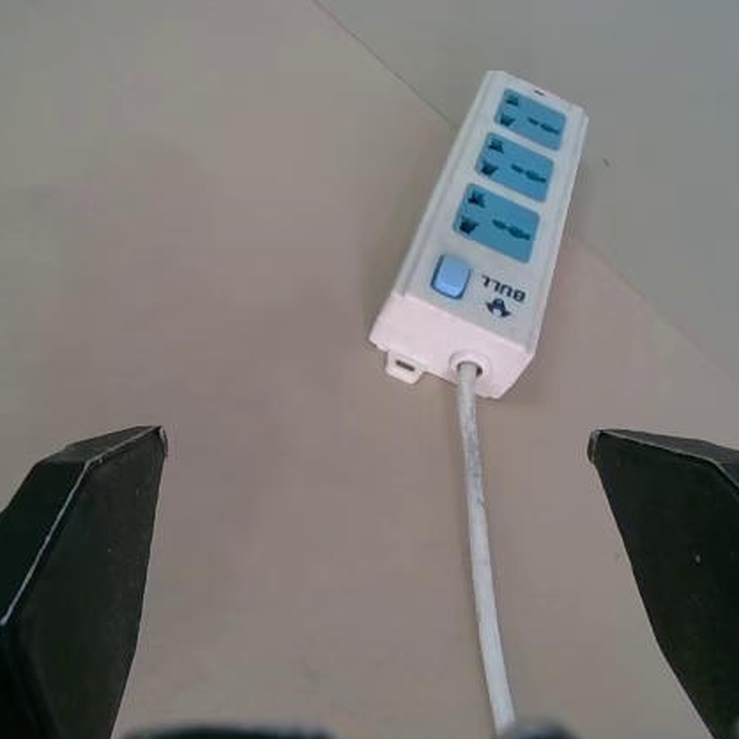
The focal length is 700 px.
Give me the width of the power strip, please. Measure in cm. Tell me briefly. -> To grasp the power strip, the gripper must open about 5.6 centimetres.
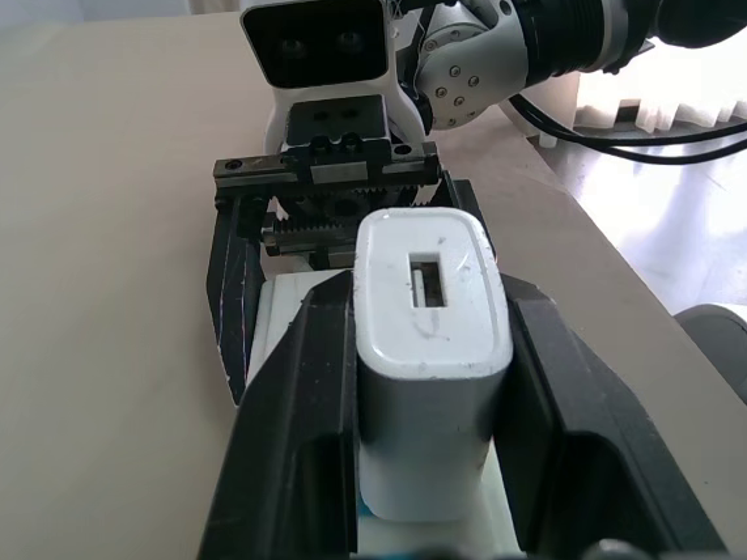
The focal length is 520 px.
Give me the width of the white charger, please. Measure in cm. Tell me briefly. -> To grasp the white charger, the gripper must open about 2.1 centimetres.
